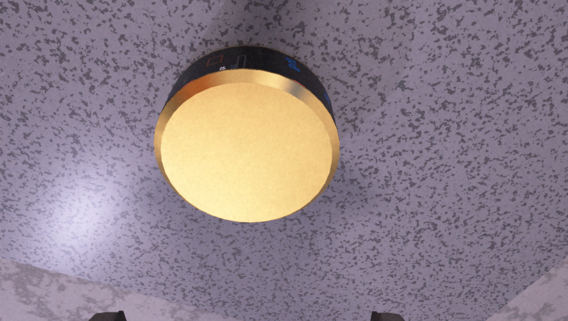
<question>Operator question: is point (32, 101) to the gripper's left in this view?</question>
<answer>yes</answer>
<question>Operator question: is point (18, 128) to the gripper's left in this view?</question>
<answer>yes</answer>
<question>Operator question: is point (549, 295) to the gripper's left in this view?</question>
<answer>no</answer>
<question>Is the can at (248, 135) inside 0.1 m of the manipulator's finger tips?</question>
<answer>yes</answer>
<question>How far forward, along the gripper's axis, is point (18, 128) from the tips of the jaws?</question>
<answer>approx. 0.119 m</answer>
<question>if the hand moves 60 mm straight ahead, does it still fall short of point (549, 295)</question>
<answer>yes</answer>
